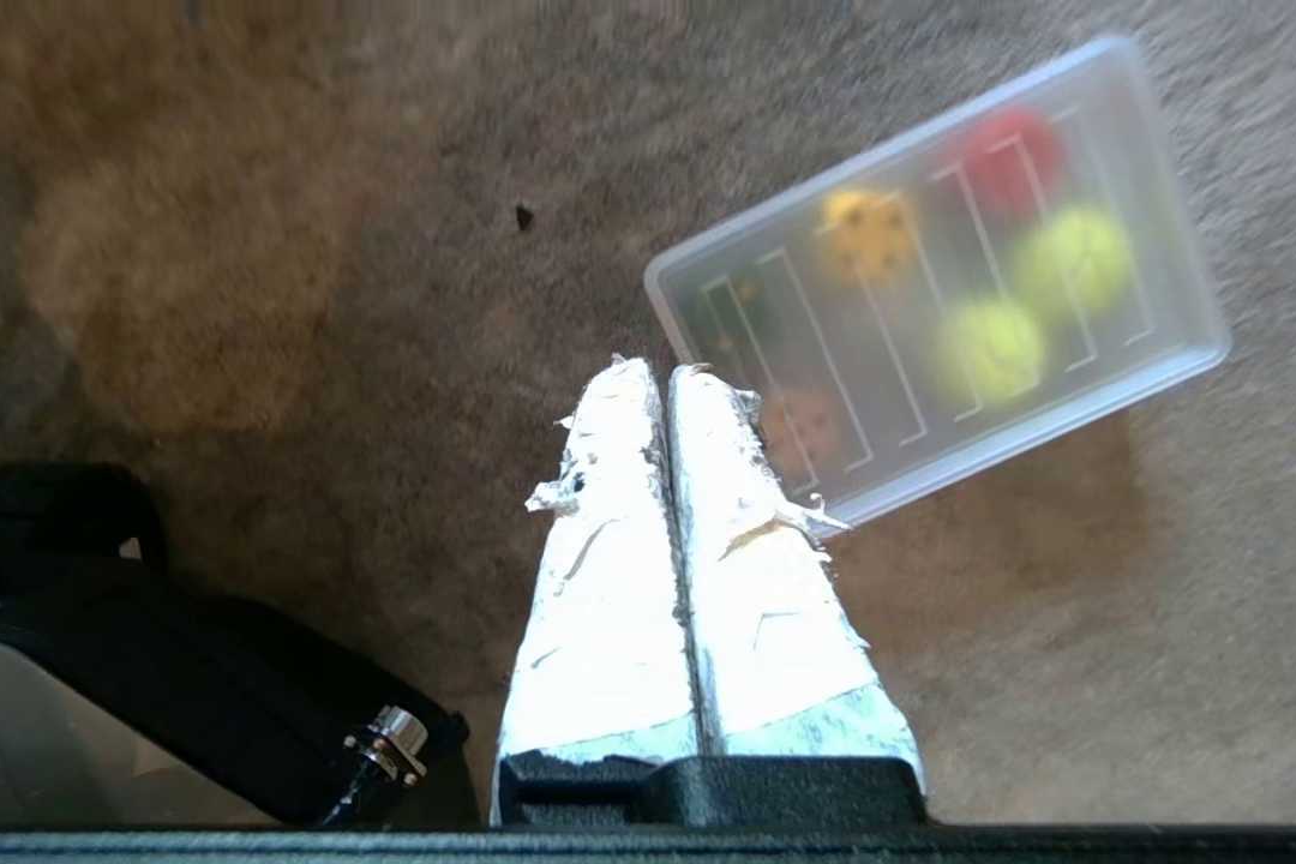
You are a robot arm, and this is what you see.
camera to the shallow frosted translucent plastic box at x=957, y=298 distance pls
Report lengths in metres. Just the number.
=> 0.429
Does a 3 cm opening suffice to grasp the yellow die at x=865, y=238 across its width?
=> Nope
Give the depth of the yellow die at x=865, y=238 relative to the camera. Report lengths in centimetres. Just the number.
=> 42.0
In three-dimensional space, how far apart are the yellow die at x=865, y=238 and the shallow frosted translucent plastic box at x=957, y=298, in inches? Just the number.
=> 2.5
